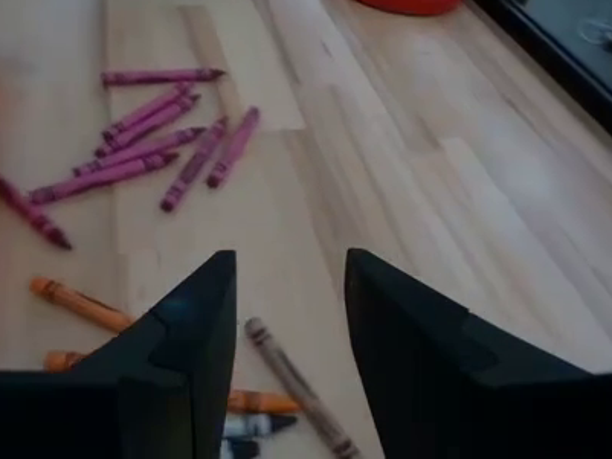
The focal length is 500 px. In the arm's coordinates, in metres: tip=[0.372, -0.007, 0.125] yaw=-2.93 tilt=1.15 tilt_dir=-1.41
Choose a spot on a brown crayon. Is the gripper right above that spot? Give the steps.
Brown crayon: pixel (296, 388)
Going straight down, the gripper lands: below the image
Offset right in the image ≈ 0.028 m
Offset up in the image ≈ 0.031 m
Image right, in the arm's axes = (cos(yaw), sin(yaw)) = (cos(-2.93), sin(-2.93)) = (-0.978, -0.210)
Image up, in the arm's axes = (-sin(yaw), cos(yaw)) = (0.210, -0.978)
Move = offset right × image right + offset up × image up = 0.028 × (-0.978, -0.210) + 0.031 × (0.210, -0.978) = (-0.021, -0.036) m
Target = tip + move = (0.372, -0.007) + (-0.021, -0.036) = (0.351, -0.043) m
Length of the move = √((-0.021)² + (-0.036)²) = 0.042 m
Lined up (within 0.02 m)? 0.042 ≥ 0.02, so no
